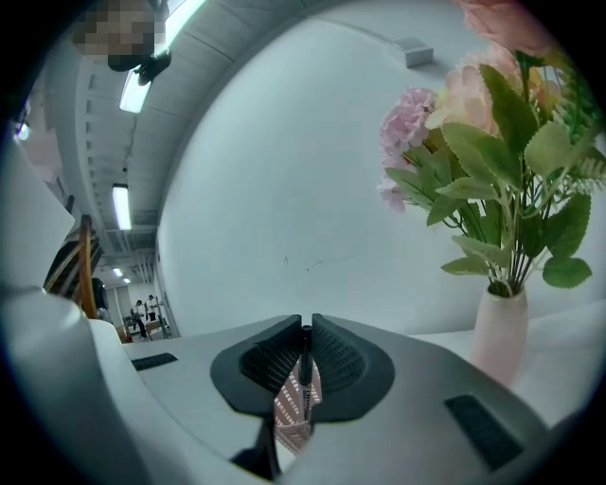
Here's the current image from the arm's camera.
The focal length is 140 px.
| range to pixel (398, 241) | 0.235 metres. |
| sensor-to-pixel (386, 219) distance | 0.244 metres. |
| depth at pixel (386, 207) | 0.242 metres. |
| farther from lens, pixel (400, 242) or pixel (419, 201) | Pixel (400, 242). |
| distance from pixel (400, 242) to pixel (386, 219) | 0.050 metres. |
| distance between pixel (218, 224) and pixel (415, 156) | 0.667 metres. |
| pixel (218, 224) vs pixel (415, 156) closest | Pixel (415, 156). |
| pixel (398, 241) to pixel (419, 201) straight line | 0.141 metres. |
